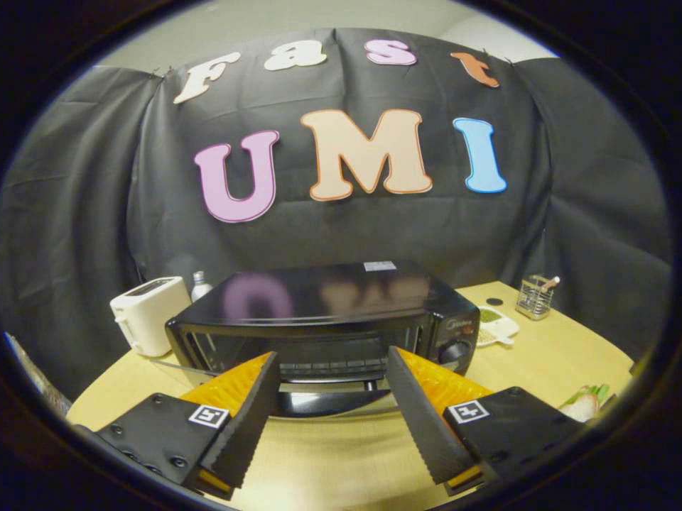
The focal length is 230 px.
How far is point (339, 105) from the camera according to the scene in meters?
0.557

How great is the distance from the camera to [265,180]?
2.014 feet

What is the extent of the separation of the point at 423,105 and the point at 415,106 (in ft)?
0.096

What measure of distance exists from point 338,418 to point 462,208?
0.698 m

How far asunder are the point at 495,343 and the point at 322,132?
0.747 meters

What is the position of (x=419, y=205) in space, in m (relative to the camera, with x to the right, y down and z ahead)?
(0.228, -0.169, 0.638)

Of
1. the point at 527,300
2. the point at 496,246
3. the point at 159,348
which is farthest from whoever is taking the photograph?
the point at 496,246

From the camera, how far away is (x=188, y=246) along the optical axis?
2.181ft

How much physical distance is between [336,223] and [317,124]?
1.125 ft

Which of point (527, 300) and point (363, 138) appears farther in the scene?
point (363, 138)

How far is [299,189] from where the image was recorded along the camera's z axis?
619 millimetres

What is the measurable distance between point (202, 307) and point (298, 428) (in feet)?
0.776

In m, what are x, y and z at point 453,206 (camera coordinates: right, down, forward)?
(0.343, -0.176, 0.639)

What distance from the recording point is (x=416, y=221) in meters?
0.649

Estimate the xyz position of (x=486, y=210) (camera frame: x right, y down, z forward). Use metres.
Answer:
(0.477, -0.175, 0.643)

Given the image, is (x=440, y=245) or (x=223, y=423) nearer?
(x=223, y=423)

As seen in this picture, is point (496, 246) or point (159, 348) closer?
point (159, 348)

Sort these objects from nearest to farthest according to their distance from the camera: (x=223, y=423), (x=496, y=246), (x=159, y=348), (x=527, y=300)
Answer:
(x=223, y=423)
(x=159, y=348)
(x=527, y=300)
(x=496, y=246)

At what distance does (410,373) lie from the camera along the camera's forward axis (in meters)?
0.103

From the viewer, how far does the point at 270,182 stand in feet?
2.017

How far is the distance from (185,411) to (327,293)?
21.9 cm

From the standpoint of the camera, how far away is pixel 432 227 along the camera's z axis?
0.654 metres

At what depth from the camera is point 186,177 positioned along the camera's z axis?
613 millimetres
